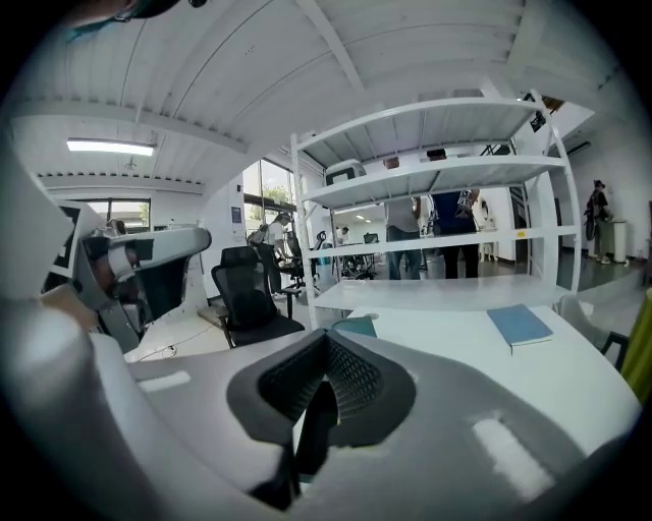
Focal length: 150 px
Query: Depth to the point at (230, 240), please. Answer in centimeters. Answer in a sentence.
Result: The depth of the point at (230, 240) is 347.6 centimeters.
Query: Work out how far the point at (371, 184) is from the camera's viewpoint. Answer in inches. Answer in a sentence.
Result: Seen from the camera, the point at (371, 184) lies at a depth of 33.3 inches.
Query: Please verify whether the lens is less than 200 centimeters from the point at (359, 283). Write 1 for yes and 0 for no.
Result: 1
